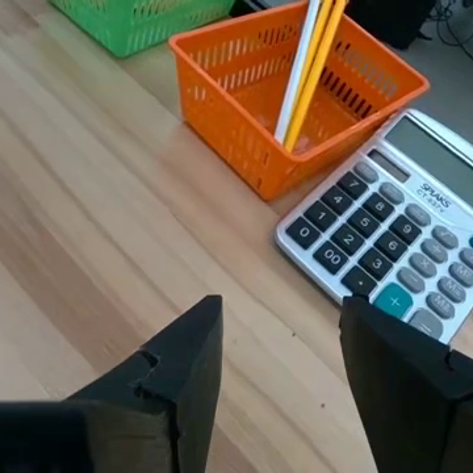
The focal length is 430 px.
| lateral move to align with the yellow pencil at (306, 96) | Right by 3.0 cm. |
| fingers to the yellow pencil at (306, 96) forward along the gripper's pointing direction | 21.3 cm. |
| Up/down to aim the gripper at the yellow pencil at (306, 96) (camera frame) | Up. |
